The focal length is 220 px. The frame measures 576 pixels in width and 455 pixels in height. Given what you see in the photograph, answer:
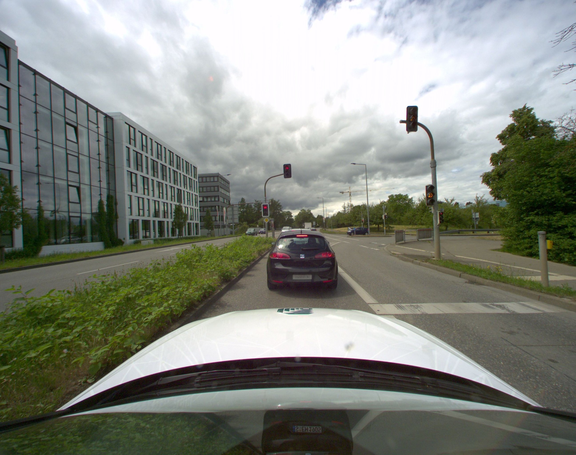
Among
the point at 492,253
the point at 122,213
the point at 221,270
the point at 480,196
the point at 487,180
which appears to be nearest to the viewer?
the point at 221,270

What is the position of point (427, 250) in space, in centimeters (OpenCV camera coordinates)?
(784, 140, 1253)

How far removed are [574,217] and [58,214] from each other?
127 ft

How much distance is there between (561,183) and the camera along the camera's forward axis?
9.17 metres

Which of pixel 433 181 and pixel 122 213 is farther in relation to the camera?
pixel 122 213

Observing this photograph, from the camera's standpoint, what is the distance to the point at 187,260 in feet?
23.6

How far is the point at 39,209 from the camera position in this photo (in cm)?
2129

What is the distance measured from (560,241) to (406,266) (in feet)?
20.3

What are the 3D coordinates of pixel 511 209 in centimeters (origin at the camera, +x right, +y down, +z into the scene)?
(1089, -84, 1068)

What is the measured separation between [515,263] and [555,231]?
2.55 metres

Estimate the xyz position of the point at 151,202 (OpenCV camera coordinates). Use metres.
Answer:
(-23.84, -3.90, 36.64)

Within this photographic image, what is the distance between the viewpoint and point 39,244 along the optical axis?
20.8m

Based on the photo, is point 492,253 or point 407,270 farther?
point 492,253

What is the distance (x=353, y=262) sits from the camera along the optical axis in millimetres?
9391

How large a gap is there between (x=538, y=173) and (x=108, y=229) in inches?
1616

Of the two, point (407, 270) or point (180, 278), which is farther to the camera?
point (407, 270)

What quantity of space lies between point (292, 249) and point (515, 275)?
672 cm

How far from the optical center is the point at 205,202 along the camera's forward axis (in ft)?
240

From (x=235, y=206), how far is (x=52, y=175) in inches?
967

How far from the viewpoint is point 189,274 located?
5.19 metres

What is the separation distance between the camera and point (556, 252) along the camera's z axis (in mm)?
8576

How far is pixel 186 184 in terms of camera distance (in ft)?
162

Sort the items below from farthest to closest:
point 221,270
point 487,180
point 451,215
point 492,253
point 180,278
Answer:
point 451,215, point 487,180, point 492,253, point 221,270, point 180,278
